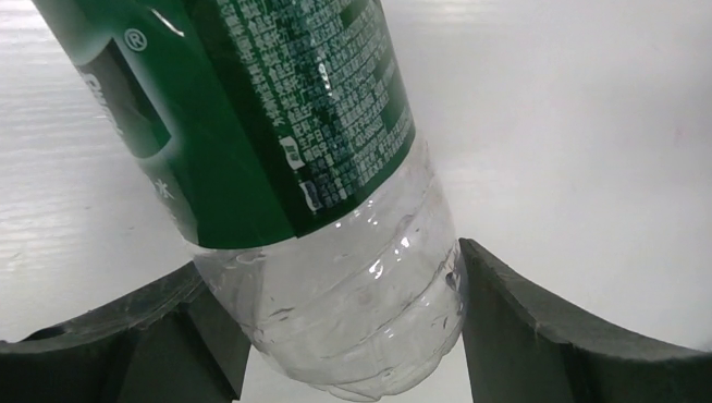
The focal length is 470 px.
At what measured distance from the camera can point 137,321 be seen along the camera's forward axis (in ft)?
0.270

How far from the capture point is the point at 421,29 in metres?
0.230

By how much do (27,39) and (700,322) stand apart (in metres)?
0.489

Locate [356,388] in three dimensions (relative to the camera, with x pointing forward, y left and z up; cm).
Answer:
(10.9, 0.0, -4.3)

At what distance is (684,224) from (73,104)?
1.285ft

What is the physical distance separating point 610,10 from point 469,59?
0.098 m

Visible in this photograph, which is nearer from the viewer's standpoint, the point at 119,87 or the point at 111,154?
the point at 119,87

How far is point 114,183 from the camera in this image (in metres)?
0.203

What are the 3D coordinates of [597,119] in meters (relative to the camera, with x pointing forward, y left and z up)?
(0.284, -0.149, 0.051)

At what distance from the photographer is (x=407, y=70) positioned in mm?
233

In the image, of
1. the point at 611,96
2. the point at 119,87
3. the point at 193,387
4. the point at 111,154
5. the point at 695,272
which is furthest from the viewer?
the point at 695,272

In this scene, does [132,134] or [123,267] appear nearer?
[132,134]

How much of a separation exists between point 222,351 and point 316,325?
3.2 cm

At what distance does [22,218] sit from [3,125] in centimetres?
3.7

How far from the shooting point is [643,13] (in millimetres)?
273

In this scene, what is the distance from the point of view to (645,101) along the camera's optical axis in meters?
0.293

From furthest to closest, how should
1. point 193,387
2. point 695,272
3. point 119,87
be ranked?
1. point 695,272
2. point 193,387
3. point 119,87

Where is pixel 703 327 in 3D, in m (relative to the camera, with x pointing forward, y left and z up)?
(0.388, -0.295, -0.107)

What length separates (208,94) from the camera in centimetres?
7.0

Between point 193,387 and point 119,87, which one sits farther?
point 193,387

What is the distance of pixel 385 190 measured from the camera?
0.276ft

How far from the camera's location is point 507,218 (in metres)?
0.281

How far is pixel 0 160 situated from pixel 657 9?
0.348 m
